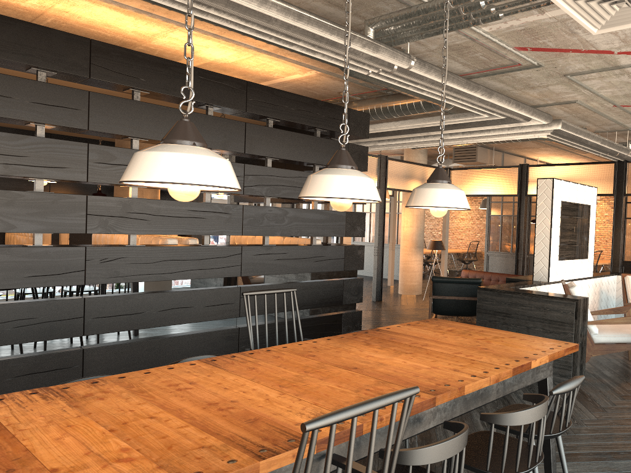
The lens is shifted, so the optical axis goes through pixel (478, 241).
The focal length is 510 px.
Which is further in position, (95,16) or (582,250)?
(582,250)

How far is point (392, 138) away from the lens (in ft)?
25.6

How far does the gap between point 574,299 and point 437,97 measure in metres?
2.38

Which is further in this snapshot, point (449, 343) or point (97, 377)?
point (449, 343)

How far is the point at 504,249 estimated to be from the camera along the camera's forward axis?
1158 centimetres

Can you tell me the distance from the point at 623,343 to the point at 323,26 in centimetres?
404

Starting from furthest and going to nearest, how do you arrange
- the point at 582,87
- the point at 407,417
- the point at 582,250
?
1. the point at 582,250
2. the point at 582,87
3. the point at 407,417

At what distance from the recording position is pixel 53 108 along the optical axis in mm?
3646

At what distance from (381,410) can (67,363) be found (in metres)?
3.33

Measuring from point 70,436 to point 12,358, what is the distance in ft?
9.41

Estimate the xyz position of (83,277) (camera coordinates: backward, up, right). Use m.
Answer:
(-3.84, -0.27, -2.95)

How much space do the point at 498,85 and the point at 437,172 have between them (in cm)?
345

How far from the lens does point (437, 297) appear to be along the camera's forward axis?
22.7 feet

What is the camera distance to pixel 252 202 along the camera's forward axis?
6.94 metres

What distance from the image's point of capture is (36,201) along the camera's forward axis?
11.8 feet

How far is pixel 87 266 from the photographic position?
3.86 meters

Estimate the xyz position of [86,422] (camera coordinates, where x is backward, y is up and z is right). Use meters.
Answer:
(-1.63, -0.57, -1.24)

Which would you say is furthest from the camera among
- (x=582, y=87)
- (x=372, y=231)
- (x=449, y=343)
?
(x=372, y=231)

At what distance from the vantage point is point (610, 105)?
21.6ft

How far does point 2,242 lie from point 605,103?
358 inches

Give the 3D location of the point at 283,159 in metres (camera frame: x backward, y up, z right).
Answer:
(-5.19, 0.83, -1.98)

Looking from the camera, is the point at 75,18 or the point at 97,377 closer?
the point at 97,377

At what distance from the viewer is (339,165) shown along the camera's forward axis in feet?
7.26
